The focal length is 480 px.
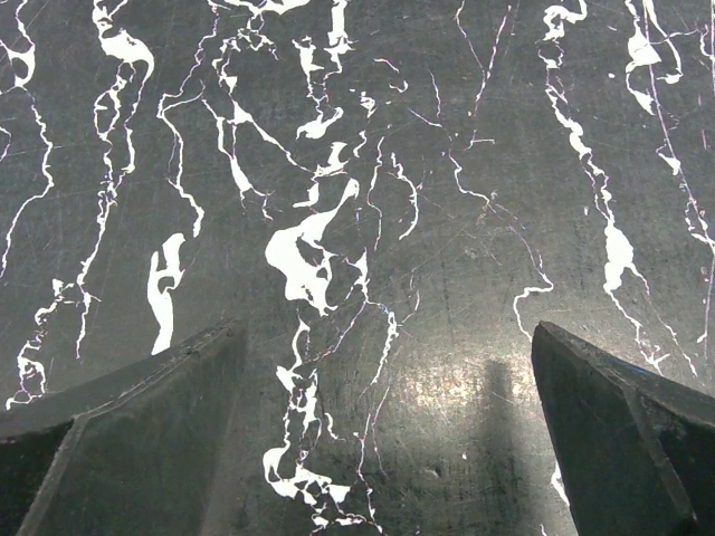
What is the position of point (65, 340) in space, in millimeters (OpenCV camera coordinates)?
(-108, 27, 187)

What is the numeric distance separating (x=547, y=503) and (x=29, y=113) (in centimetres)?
26.6

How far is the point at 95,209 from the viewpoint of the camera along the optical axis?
0.677 ft

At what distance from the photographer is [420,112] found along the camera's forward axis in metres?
0.21

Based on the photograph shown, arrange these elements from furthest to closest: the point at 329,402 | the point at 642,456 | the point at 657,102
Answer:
the point at 657,102, the point at 329,402, the point at 642,456

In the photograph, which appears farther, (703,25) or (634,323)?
(703,25)

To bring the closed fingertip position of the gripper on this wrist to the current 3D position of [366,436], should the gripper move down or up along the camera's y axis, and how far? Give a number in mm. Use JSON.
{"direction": "down", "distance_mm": 39}

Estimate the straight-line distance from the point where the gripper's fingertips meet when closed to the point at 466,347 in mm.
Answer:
42

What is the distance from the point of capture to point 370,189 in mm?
201

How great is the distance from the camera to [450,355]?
17.5 cm

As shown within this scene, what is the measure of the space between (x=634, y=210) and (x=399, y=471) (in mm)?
139

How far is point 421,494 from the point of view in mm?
159

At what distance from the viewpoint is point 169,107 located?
223mm

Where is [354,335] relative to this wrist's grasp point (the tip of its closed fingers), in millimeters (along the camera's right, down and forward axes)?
(-10, 6, 31)

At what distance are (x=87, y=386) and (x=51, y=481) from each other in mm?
29

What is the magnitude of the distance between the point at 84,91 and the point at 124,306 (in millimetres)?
108

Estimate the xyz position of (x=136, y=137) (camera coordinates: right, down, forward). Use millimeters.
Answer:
(-95, -57, 218)

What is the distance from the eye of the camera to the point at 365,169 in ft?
0.67

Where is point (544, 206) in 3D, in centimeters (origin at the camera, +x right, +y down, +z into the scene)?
(7.7, -2.6, 19.3)

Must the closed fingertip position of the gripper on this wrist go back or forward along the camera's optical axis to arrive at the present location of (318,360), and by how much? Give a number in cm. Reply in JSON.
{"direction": "forward", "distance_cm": 2.9}

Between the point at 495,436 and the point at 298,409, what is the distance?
70 millimetres

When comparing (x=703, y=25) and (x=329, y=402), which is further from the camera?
(x=703, y=25)

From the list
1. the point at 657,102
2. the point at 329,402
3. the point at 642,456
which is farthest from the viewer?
the point at 657,102

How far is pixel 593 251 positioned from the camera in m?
0.18

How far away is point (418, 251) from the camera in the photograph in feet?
0.62

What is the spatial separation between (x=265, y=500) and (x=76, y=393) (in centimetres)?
9.2

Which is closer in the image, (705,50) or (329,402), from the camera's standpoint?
(329,402)
